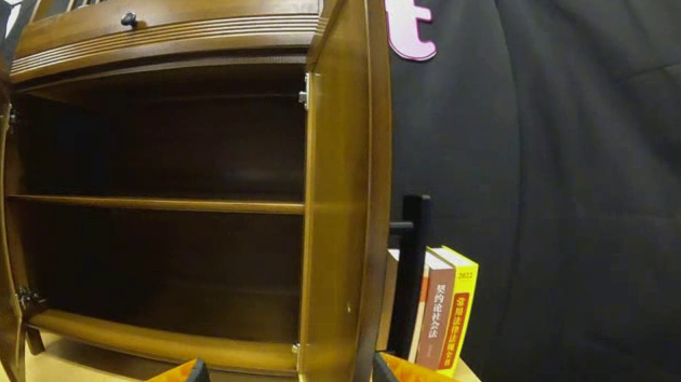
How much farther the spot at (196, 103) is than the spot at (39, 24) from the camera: 37 cm.
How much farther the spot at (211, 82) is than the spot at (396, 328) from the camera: 36 cm.
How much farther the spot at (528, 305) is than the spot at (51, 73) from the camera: 51 cm.
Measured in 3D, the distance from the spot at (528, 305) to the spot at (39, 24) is 150 cm.
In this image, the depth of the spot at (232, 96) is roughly 72 cm.
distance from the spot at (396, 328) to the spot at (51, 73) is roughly 65 cm
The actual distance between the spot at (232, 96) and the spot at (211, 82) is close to 15 cm.
